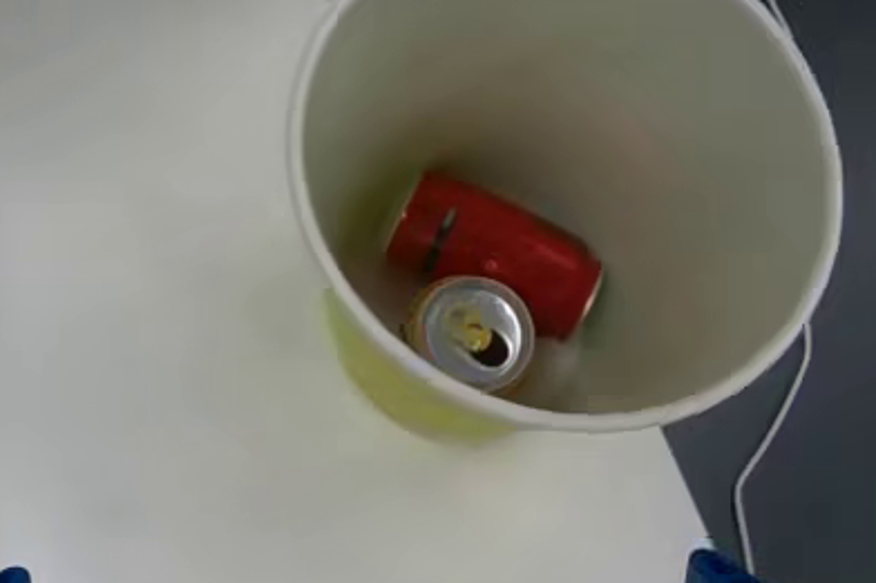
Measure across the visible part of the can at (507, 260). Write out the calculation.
Actual size ≈ 12.1 cm
Endpoints: (403, 208), (593, 303)
Apparent size = √((593 - 403)² + (303 - 208)²) = 212 px
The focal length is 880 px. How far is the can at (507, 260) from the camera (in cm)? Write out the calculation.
Depth = focal length × actual size / apparent size = 880 × 12.1 / 212 = 50.2 cm
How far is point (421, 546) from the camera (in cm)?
50.5
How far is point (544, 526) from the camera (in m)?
0.511
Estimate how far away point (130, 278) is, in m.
0.535
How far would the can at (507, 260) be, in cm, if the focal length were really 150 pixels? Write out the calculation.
Depth = focal length × actual size / apparent size = 150 × 12.1 / 212 = 8.6 cm
